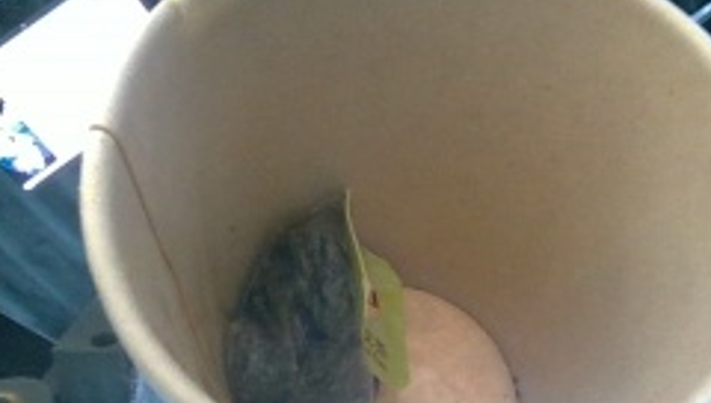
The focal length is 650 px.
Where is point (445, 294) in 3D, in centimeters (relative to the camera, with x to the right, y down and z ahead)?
(2.1, 2.2, 14.9)

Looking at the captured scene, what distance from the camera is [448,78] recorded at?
0.332 ft

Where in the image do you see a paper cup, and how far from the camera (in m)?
(434, 223), 0.135 m

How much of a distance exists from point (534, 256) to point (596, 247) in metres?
0.022

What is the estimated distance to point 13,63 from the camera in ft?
5.893

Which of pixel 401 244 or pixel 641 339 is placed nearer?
pixel 641 339

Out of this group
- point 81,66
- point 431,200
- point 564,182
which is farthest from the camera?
point 81,66

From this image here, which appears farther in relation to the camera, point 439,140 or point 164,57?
point 439,140

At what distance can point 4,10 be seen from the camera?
5.885ft

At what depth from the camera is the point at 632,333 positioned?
0.088 meters

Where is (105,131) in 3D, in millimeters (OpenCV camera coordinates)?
(-26, -7, 66)

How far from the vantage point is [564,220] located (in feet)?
0.342

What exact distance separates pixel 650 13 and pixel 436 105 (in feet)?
0.121

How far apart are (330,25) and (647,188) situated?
49mm

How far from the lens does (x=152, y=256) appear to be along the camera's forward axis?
7.7 cm

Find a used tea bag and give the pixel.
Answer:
(303, 321)

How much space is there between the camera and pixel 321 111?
0.346 feet

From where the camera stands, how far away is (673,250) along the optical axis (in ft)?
0.268

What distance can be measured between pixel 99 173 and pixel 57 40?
1957mm
